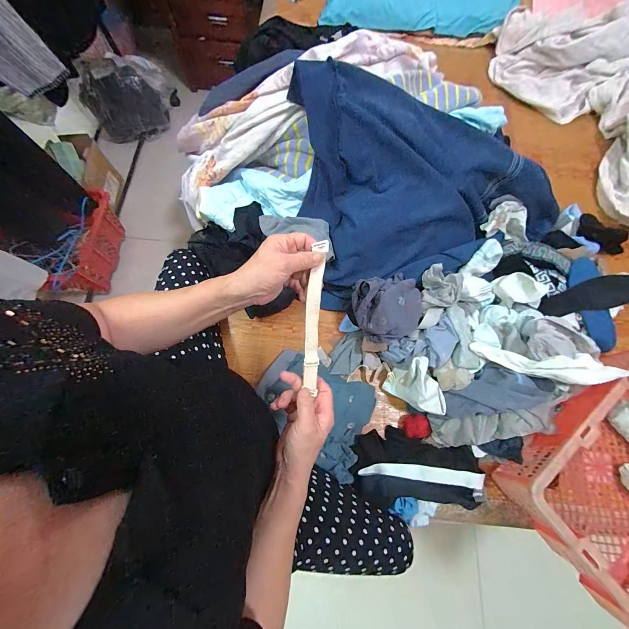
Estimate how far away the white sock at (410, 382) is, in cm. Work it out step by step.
Edges: (382, 389), (441, 389)
Real size ≈ 12.5 cm
Size in the image = 441 - 382 = 59 px
Focal length ≈ 270 px
Distance from the camera = focal length × real size / size in the image = 270 × 12.5 / 59 = 57.2 cm
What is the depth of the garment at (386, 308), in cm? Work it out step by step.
Edges: (350, 308), (422, 308)
Real size ≈ 15.3 cm
Size in the image = 422 - 350 = 72 px
Distance from the camera = focal length × real size / size in the image = 270 × 15.3 / 72 = 57.4 cm
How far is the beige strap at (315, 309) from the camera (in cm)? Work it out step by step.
Edges: (319, 241), (308, 390)
Real size ≈ 21.0 cm
Size in the image = √((319 - 308)² + (390 - 241)²) = 149 px
Distance from the camera = focal length × real size / size in the image = 270 × 21.0 / 149 = 38.1 cm
